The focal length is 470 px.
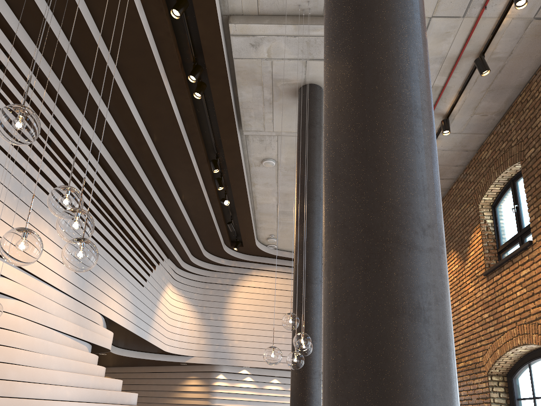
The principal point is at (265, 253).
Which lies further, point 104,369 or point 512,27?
point 104,369

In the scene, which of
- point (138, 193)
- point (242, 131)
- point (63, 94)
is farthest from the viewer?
point (138, 193)

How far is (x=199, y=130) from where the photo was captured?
810 cm

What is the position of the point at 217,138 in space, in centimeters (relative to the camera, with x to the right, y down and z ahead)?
(-86, -208, 845)

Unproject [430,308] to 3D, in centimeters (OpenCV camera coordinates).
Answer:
(44, 15, 125)

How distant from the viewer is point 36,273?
5763 mm

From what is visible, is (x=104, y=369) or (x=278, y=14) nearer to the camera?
(x=278, y=14)

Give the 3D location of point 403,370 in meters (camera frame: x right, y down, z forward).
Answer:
(0.35, 0.29, 1.17)

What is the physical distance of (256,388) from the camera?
13889mm

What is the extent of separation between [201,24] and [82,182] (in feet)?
10.1

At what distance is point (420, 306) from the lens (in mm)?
1237

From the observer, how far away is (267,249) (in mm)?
13733

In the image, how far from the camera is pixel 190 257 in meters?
13.0

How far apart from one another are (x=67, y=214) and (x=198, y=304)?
1156 cm

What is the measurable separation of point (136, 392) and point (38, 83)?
11160 mm

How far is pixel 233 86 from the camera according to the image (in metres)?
7.19

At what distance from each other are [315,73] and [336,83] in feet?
17.9

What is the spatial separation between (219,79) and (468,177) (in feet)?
17.1

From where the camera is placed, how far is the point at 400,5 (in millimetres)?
1584

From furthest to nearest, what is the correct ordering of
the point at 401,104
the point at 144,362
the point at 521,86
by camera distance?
the point at 144,362 > the point at 521,86 > the point at 401,104

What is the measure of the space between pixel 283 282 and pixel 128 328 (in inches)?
235

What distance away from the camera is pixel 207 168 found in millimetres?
9225

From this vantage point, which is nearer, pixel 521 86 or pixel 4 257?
pixel 4 257
